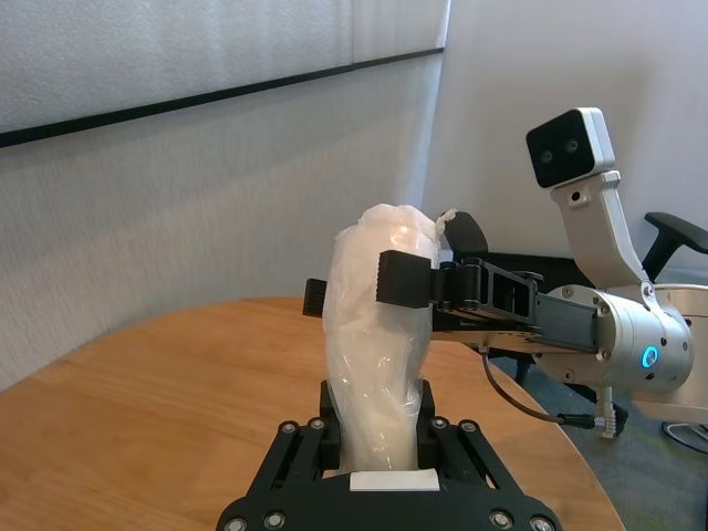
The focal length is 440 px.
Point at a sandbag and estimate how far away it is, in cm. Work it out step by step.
Location: (381, 344)
Opposite edges: (324, 331), (428, 343)
Size in pixels = √((428 − 324)² + (343 − 331)²) = 105 px
Real size ≈ 3.9 cm
Distance from the camera = focal length × real size ÷ size in pixels = 440 × 3.9 ÷ 105 = 16.3 cm
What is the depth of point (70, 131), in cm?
40.5
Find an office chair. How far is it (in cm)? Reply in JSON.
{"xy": [677, 232], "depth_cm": 92.5}
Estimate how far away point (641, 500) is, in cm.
112.7
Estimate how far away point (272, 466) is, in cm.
12.4
